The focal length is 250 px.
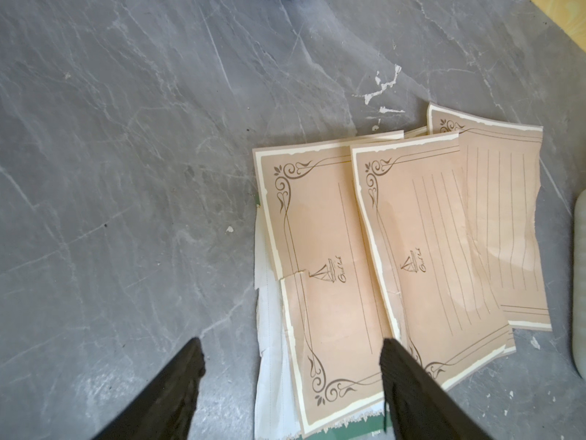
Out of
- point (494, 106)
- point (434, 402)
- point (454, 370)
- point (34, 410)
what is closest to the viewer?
point (434, 402)

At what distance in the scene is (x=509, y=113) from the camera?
288mm

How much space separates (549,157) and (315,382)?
37.2cm

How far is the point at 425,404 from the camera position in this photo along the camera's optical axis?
65 millimetres

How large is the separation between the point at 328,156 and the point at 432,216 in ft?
0.33

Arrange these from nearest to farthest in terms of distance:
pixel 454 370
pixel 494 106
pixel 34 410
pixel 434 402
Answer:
pixel 434 402 → pixel 34 410 → pixel 454 370 → pixel 494 106

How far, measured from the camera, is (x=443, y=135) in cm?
22.1

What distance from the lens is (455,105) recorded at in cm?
26.1

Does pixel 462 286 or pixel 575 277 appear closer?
pixel 462 286

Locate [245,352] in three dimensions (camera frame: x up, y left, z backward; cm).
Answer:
(-8.6, 3.3, -17.3)

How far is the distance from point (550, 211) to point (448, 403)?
1.161 feet

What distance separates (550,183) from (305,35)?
1.089ft

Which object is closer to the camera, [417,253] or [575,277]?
[417,253]

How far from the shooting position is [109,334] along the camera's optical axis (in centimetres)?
14.8

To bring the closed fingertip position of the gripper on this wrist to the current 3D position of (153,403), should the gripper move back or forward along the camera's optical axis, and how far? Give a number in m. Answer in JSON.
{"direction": "back", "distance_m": 0.030}

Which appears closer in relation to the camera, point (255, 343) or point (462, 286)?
point (255, 343)

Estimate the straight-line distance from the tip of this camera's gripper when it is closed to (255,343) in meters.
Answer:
0.09

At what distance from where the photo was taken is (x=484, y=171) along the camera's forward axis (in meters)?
0.24

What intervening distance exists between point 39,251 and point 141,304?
0.207ft

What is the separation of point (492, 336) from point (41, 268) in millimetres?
333

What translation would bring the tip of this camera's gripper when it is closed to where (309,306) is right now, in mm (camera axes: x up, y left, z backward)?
(-10, -13, -80)

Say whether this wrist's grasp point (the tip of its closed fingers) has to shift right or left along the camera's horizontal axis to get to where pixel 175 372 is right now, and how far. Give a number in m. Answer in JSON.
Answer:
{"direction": "left", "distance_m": 0.036}

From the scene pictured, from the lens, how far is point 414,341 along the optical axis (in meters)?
0.19

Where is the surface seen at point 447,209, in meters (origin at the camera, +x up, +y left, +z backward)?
(0.009, -0.135, -0.217)

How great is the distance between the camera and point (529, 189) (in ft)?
0.79

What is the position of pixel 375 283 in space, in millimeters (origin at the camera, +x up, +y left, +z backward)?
(-46, -65, -195)

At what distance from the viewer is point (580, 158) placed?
324mm
